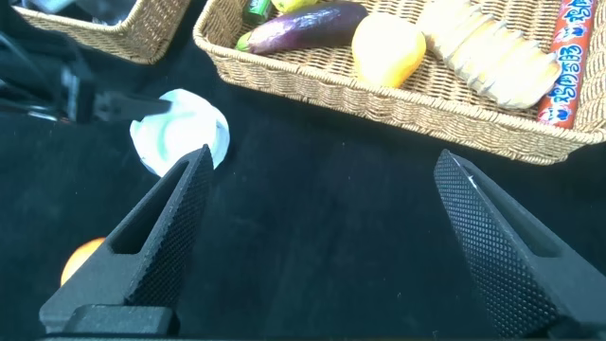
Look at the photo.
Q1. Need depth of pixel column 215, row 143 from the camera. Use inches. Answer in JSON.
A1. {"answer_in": 13}

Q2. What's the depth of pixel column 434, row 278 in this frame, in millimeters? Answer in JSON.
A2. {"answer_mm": 291}

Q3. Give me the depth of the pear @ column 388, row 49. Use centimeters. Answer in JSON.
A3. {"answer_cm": 30}

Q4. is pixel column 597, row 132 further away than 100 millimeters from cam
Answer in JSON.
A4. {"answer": true}

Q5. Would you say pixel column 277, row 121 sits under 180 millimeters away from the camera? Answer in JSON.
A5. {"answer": false}

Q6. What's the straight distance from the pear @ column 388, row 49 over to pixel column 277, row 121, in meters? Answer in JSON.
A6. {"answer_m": 0.14}

